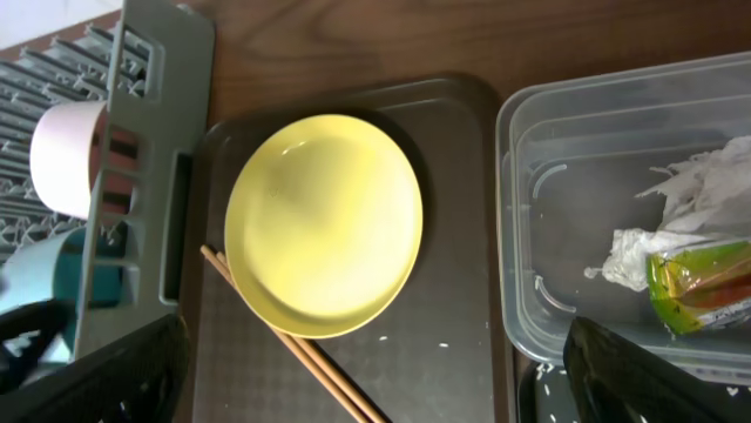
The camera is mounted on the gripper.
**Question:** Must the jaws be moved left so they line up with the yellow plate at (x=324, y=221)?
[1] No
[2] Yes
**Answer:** [2]

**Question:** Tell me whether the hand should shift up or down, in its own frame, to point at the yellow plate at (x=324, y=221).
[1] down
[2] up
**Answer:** [1]

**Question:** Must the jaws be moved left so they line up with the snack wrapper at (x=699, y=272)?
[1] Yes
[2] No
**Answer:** [2]

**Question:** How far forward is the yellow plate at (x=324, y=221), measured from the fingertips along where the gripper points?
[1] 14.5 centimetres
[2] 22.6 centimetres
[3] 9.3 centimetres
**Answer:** [2]

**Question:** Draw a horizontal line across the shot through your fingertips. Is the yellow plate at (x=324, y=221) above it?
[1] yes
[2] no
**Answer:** [1]

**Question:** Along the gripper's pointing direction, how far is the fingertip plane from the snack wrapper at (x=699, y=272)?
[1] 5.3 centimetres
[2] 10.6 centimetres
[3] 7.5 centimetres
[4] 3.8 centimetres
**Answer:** [2]

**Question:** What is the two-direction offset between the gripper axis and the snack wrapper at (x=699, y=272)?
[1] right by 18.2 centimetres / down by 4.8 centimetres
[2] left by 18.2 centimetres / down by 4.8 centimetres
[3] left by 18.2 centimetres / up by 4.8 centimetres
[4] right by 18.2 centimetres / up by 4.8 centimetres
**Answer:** [1]

